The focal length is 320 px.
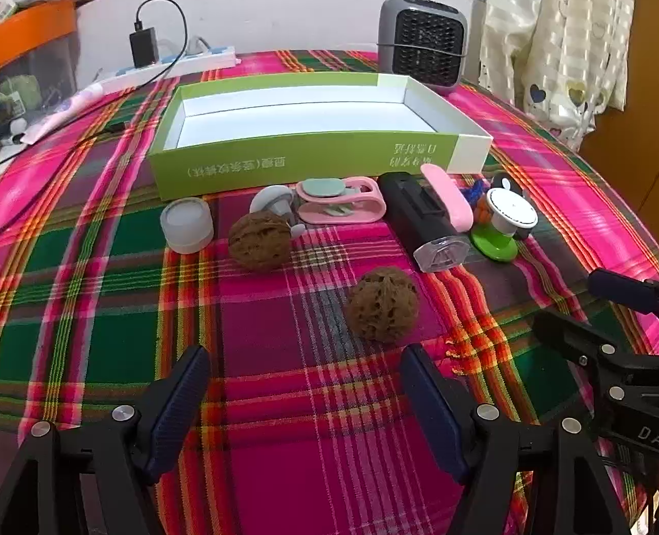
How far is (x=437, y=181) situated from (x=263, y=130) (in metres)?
0.153

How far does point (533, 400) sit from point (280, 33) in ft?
2.280

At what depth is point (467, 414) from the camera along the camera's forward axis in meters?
0.074

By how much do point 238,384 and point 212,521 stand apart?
0.056m

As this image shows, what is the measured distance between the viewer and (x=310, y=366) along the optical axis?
4.75 inches

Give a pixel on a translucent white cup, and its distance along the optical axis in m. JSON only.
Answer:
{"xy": [187, 225], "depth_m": 0.144}

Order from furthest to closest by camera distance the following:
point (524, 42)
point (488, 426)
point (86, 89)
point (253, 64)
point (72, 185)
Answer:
point (524, 42) > point (253, 64) > point (86, 89) > point (72, 185) > point (488, 426)

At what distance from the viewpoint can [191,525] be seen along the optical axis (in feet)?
0.240

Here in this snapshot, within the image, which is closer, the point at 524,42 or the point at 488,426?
the point at 488,426

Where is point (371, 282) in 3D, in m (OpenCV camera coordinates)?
(0.016, 0.006, 0.116)

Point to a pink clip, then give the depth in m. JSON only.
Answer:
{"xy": [342, 208], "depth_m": 0.170}

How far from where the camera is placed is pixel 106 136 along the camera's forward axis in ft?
0.807

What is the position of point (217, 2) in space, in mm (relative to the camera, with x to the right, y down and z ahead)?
(-206, -519, 421)

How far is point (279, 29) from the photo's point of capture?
1.648 feet

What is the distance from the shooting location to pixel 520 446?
0.060 metres

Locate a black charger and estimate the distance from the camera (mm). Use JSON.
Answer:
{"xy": [145, 47], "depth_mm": 343}

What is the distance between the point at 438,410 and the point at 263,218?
107 millimetres

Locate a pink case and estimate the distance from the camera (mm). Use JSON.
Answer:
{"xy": [449, 195], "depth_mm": 169}

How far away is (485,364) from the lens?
0.409 ft

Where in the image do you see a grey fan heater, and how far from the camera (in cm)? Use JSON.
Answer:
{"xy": [424, 42], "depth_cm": 30.3}

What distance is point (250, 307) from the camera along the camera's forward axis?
13.6cm

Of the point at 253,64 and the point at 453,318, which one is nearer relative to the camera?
the point at 453,318
